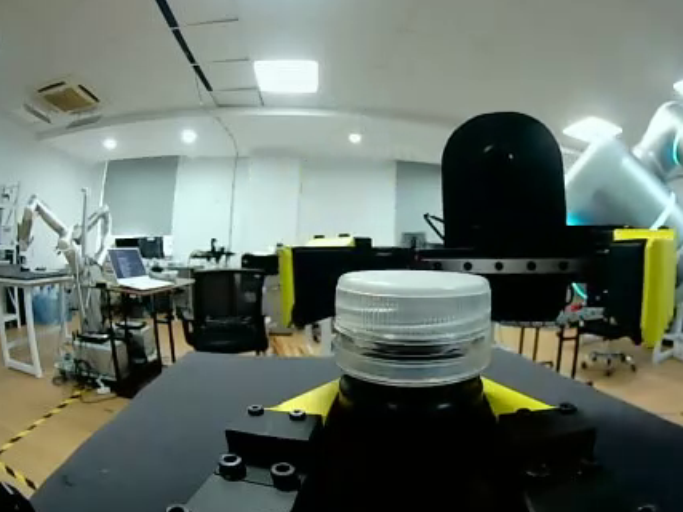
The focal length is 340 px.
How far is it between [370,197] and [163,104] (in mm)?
2401

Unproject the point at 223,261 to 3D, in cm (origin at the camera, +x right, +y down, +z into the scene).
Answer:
(-114.9, 5.7, 314.5)

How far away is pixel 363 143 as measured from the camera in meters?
3.35

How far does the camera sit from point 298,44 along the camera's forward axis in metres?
1.88

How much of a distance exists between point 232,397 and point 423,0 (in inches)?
76.06

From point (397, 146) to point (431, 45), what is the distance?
158.7cm

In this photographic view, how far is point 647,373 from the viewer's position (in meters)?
2.02

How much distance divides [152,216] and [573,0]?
4.14 metres

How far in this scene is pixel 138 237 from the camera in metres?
3.35

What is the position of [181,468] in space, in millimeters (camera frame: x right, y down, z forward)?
(-170, 207, 264)

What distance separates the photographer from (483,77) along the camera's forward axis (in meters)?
2.12

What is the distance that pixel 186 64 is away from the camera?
199.3cm

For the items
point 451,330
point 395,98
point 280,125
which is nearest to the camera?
point 451,330

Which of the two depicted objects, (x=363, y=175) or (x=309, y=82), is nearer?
(x=309, y=82)

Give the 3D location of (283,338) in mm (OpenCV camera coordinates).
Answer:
(-550, 759, 3072)

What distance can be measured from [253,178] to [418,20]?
2.46 metres

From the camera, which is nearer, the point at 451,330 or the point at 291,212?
the point at 451,330

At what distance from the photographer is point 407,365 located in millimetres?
76

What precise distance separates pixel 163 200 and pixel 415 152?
112.78 inches

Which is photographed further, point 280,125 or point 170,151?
point 170,151

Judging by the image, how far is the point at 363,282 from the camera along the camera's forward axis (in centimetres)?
8.3

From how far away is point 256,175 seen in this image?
11.732 feet

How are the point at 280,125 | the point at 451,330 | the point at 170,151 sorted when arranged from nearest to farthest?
1. the point at 451,330
2. the point at 280,125
3. the point at 170,151
